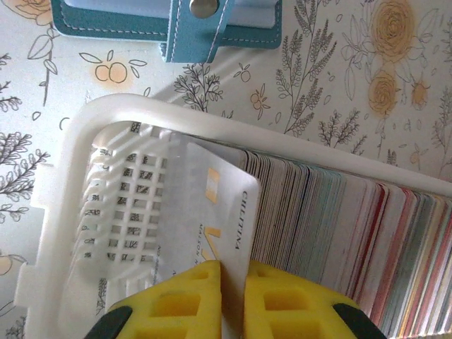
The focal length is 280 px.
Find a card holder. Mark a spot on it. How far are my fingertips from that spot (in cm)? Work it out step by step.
Where the fingertips would meet: at (231, 274), depth: about 9.3 cm
Card holder: at (191, 39), depth: about 11.2 cm
Forward = object depth - fingertip depth = 11.2 - 9.3 = 1.9 cm
Right of the fingertips: about -1.6 cm
Down from the fingertips: about -8.9 cm
Distance = sqrt(forward^2 + right^2 + down^2) = sqrt(1.9^2 + (-1.6)^2 + (-8.9)^2) = 9.2 cm
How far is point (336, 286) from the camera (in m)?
0.12
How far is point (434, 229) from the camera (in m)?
0.15
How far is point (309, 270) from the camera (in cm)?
11.5
